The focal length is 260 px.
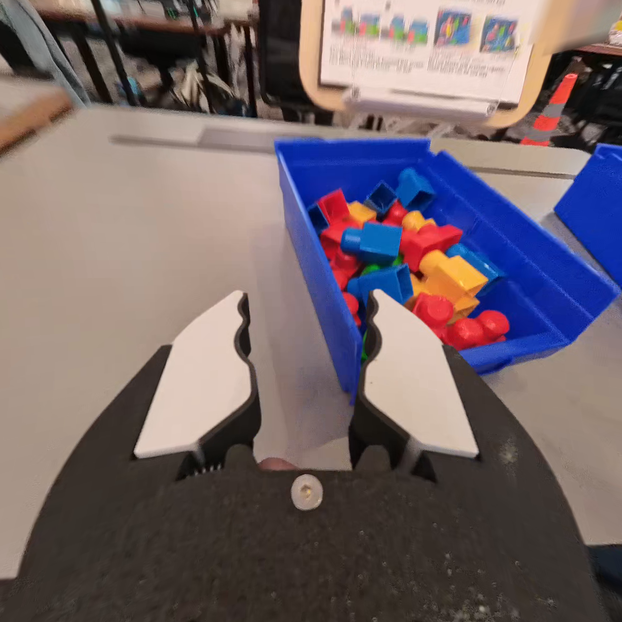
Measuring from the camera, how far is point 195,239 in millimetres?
340

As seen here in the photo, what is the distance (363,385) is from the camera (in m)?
0.07

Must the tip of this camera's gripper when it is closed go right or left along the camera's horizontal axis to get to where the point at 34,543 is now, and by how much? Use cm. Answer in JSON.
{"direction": "left", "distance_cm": 4.8}

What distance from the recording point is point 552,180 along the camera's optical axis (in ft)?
1.81

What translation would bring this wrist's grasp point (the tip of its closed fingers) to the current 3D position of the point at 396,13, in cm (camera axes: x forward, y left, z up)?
(18.5, -10.8, 36.4)

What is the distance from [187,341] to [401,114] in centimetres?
43.9

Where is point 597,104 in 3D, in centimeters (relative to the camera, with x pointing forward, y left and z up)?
(198.2, -217.9, 156.6)

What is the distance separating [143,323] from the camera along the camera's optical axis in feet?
0.84

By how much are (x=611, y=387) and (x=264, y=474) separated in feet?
1.24

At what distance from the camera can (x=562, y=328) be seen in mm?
227

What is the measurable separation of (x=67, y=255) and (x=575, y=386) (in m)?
0.56

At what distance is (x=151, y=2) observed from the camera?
5.774 ft

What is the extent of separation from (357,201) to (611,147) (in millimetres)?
393

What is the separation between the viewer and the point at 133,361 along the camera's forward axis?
0.23m

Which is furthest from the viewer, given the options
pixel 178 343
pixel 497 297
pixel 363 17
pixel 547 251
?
pixel 363 17

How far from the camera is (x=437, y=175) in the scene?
339 mm

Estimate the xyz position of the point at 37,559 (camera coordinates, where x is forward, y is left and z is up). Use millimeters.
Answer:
(44, 46, -42)

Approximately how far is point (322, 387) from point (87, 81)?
362.1 centimetres

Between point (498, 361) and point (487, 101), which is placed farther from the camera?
point (487, 101)

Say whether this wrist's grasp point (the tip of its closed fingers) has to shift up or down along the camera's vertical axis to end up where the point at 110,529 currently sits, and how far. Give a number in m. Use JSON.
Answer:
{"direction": "down", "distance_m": 0.049}

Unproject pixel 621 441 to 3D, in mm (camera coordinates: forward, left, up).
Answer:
(229, -272, -114)

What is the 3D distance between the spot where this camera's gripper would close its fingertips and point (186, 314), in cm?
17.9

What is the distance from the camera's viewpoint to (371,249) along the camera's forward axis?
0.25 m

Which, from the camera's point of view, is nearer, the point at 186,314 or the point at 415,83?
the point at 186,314

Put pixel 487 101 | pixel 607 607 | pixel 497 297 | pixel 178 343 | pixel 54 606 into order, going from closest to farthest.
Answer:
pixel 54 606 → pixel 178 343 → pixel 607 607 → pixel 497 297 → pixel 487 101

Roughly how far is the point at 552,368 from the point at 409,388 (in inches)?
11.64

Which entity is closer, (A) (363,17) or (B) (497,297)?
(B) (497,297)
